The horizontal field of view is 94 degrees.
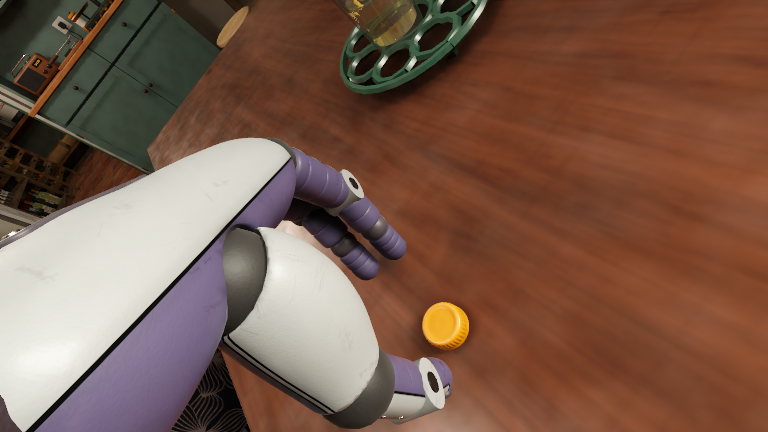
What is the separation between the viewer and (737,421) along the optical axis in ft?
0.455

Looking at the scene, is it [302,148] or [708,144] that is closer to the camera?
[708,144]

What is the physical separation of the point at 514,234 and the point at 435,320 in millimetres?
72

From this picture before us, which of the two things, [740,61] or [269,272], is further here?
[740,61]

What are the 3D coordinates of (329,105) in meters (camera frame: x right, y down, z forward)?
(-0.065, -0.131, 0.429)

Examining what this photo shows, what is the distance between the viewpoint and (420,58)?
33.7 cm

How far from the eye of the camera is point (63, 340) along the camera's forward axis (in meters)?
0.046

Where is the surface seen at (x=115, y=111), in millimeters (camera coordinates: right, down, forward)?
(-1918, -746, 2586)

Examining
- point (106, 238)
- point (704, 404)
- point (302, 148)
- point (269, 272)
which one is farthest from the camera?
point (302, 148)

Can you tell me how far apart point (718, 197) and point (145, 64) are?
10.551 feet

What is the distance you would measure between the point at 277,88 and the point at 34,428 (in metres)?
0.557

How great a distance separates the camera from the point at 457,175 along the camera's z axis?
10.65 inches

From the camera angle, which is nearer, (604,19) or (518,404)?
(518,404)

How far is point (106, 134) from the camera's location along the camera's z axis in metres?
2.611

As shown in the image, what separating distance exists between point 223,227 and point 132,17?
3.163 meters

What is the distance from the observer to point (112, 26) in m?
2.387

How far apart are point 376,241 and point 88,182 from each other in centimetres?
602.3

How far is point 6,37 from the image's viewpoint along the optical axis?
8.004 feet

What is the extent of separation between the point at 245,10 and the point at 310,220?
2400mm

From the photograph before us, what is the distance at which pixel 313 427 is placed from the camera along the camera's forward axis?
0.808 feet

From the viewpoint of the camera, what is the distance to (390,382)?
0.345ft

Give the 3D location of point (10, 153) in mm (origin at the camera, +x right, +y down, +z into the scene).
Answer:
(-5653, -946, 5479)

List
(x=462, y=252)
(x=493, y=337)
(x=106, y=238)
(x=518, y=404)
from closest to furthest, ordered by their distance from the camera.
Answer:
1. (x=106, y=238)
2. (x=518, y=404)
3. (x=493, y=337)
4. (x=462, y=252)
